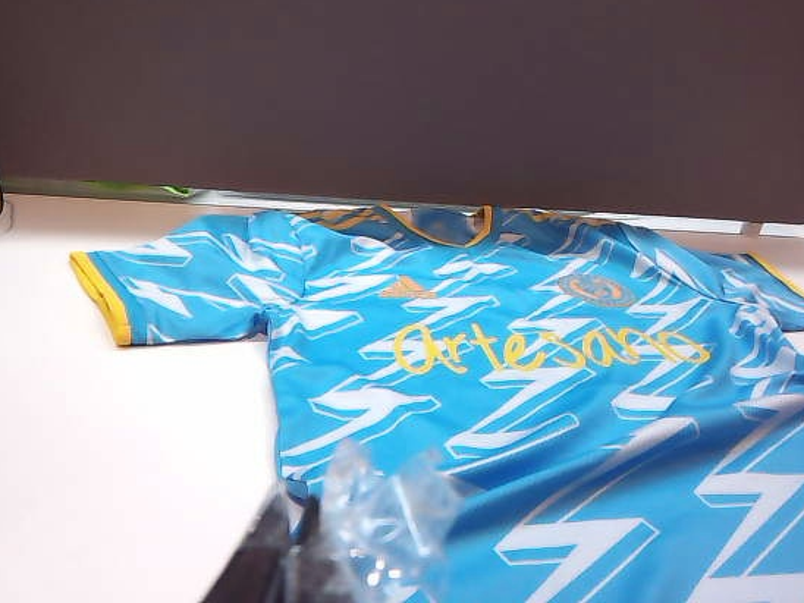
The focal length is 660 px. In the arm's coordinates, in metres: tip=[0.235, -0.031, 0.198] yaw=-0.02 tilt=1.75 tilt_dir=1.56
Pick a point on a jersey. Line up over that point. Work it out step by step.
Jersey: at (509, 385)
Where the gripper would land: below the image
Offset right in the image ≈ 0.131 m
Offset up in the image ≈ 0.344 m
Image right, in the arm's axes = (cos(yaw), sin(yaw)) = (cos(-0.02), sin(-0.02)) = (1.000, -0.020)
Image up, in the arm's axes = (-sin(yaw), cos(yaw)) = (0.020, 1.000)
Move = offset right * image right + offset up * image up = 0.131 * (1.000, -0.020) + 0.344 * (0.020, 1.000) = (0.138, 0.341) m
Goal = tip + move = (0.235, -0.031) + (0.138, 0.341) = (0.373, 0.310) m
Distance to move = sqrt(0.138^2 + 0.341^2) = 0.368 m
Already lined up (within 0.02 m)? 0.368 >= 0.02, so no
